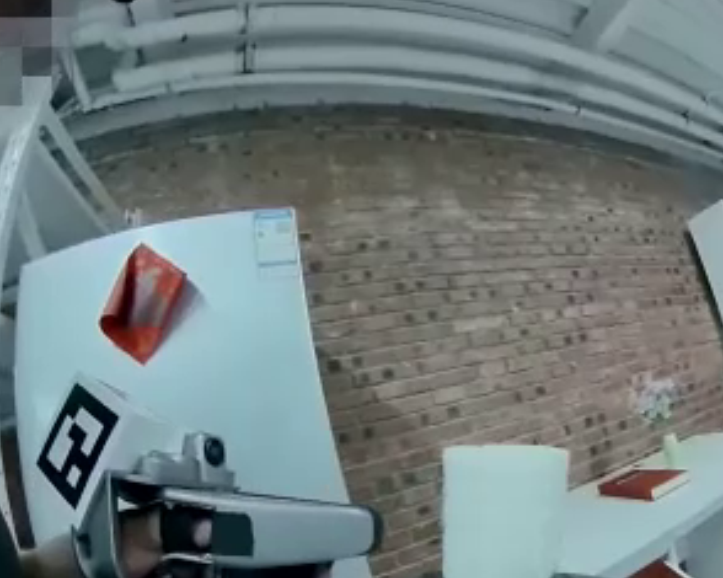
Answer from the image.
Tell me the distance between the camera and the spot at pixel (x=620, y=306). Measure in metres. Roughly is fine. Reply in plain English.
Roughly 1.5 metres from the viewpoint.
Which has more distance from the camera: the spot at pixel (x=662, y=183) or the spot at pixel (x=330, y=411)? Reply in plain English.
I think the spot at pixel (x=662, y=183).
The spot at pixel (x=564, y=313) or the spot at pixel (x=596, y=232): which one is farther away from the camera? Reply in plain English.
The spot at pixel (x=596, y=232) is further.
